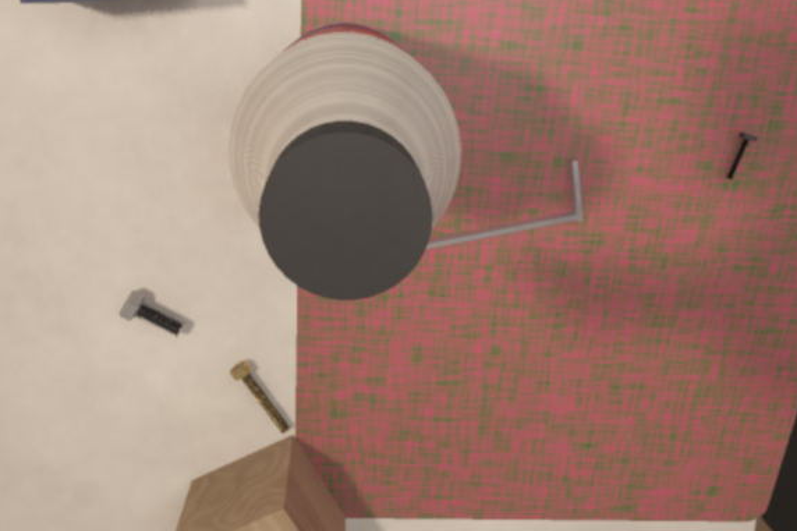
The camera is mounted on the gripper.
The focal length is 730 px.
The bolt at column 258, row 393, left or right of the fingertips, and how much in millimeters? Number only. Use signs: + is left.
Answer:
70
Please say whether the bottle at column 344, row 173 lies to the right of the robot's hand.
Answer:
no
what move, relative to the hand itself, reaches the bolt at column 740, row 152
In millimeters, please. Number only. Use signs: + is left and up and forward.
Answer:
[-137, 5, 239]
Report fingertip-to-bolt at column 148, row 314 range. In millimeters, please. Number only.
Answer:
258
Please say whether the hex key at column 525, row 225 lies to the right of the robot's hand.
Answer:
yes
